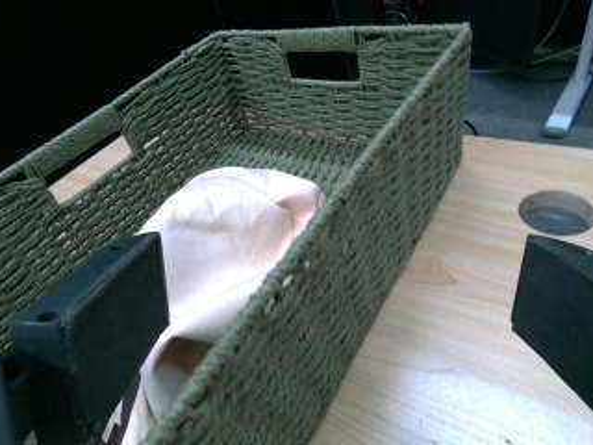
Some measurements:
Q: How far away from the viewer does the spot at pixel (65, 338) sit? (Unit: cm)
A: 6
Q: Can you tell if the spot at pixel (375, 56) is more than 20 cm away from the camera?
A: yep
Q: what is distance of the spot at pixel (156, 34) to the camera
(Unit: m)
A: 1.31
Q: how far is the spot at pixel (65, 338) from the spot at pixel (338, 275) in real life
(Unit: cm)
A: 15
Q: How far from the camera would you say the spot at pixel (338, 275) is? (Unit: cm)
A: 20
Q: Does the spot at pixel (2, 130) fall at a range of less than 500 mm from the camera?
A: nope
